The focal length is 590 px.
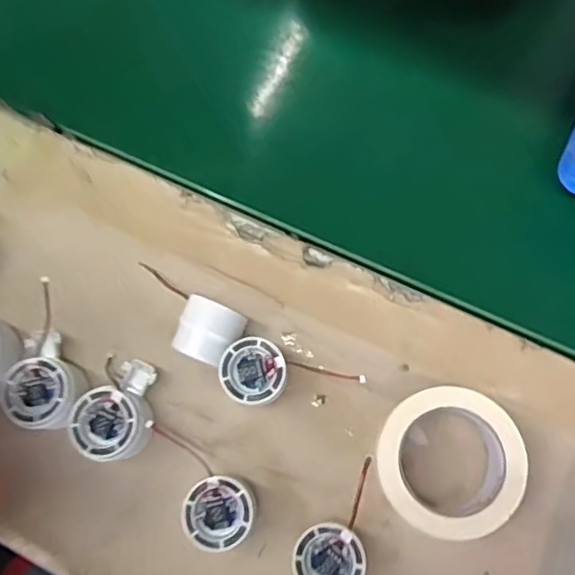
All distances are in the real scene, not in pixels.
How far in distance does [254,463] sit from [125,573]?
5.62 inches

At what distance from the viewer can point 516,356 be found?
1.644 feet

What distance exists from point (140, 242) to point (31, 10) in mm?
399

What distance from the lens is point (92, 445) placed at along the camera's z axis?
18.63 inches

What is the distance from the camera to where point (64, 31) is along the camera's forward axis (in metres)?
0.762

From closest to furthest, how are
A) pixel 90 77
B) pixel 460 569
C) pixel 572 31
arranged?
pixel 460 569
pixel 90 77
pixel 572 31

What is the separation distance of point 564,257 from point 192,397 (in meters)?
0.352

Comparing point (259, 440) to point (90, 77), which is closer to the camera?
point (259, 440)

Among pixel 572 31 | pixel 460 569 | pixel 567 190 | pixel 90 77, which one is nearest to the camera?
pixel 460 569

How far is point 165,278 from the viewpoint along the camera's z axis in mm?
526

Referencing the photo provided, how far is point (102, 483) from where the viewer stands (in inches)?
20.44

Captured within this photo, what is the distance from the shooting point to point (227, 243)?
540mm

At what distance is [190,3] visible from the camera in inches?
34.32

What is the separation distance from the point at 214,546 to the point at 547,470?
27.7 cm

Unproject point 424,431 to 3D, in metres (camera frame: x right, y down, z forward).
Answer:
(0.117, 0.123, 0.501)

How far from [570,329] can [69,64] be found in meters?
0.667

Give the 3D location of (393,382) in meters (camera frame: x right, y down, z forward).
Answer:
(0.093, 0.083, 0.511)

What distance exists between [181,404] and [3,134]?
327 millimetres

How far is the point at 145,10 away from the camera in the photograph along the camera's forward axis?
84.2 centimetres

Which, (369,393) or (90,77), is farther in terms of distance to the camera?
(90,77)

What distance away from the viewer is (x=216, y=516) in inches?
18.04

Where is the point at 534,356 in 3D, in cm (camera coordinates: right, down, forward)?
(21.0, 5.9, 49.9)
